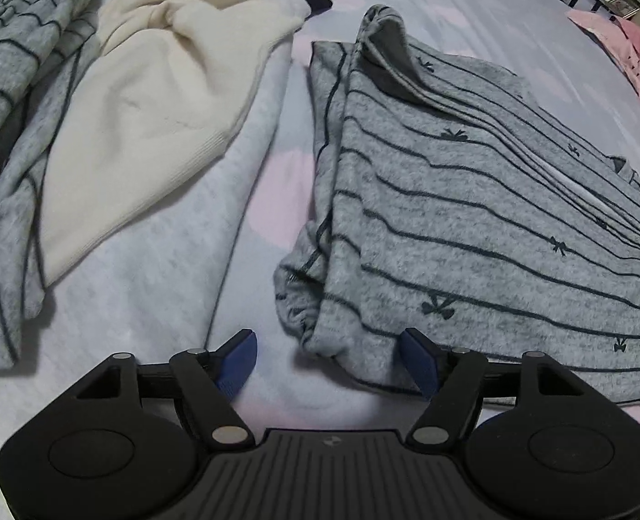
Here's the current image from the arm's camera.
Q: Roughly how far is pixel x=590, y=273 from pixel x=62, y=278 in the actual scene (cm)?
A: 31.8 centimetres
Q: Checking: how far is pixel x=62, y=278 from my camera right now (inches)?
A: 4.5 inches
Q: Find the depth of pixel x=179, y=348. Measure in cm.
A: 12.8 centimetres
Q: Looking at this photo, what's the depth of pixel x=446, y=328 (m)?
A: 0.156 metres
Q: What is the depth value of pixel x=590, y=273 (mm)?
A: 195 millimetres
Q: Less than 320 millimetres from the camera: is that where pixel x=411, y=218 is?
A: yes
